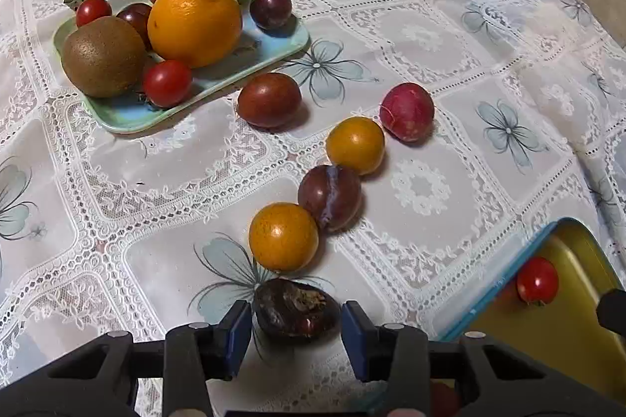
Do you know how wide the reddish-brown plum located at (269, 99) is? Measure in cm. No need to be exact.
Around 4 centimetres
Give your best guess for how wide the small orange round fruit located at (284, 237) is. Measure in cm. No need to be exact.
Around 4 centimetres
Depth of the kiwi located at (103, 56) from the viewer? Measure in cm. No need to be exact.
Around 20 centimetres
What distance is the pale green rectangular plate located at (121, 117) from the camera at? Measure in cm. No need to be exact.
Around 22 centimetres
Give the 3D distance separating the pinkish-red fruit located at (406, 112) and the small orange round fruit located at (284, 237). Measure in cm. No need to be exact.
Around 13 centimetres
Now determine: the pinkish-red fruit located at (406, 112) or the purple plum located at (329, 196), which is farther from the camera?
The pinkish-red fruit
